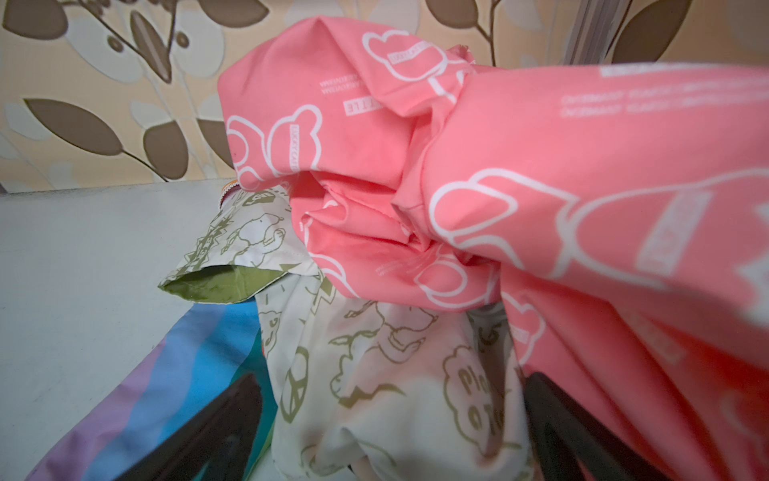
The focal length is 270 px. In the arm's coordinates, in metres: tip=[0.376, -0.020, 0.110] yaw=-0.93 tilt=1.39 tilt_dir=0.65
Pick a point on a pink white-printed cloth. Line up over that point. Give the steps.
Pink white-printed cloth: at (520, 166)
Where the gripper would land: (391, 478)
Error right in the picture ≈ 0.036 m
Error up in the picture ≈ 0.018 m
Picture right, in the arm's axes = (cos(yaw), sin(yaw)) = (cos(-0.93), sin(-0.93)) = (0.598, -0.802)
Picture up, in the arm's axes = (-sin(yaw), cos(yaw)) = (0.802, 0.598)
Move = error right × picture right + error up × picture up = 0.036 × (0.598, -0.802) + 0.018 × (0.802, 0.598) = (0.036, -0.018) m
Goal = tip + move = (0.376, -0.020) + (0.036, -0.018) = (0.412, -0.038) m
Distance to move = √(0.036² + (-0.018)²) = 0.040 m
Lined up already (within 0.02 m)? 0.040 ≥ 0.02, so no
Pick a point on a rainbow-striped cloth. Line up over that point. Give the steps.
Rainbow-striped cloth: at (174, 375)
Where the gripper would land: (391, 478)
Error right in the picture ≈ -0.154 m
Error up in the picture ≈ 0.053 m
Picture right, in the arm's axes = (cos(yaw), sin(yaw)) = (cos(-0.93), sin(-0.93)) = (0.598, -0.802)
Picture up, in the arm's axes = (-sin(yaw), cos(yaw)) = (0.802, 0.598)
Move = error right × picture right + error up × picture up = -0.154 × (0.598, -0.802) + 0.053 × (0.802, 0.598) = (-0.050, 0.155) m
Goal = tip + move = (0.376, -0.020) + (-0.050, 0.155) = (0.326, 0.135) m
Distance to move = √((-0.050)² + 0.155²) = 0.163 m
Lined up already (within 0.02 m)? 0.163 ≥ 0.02, so no
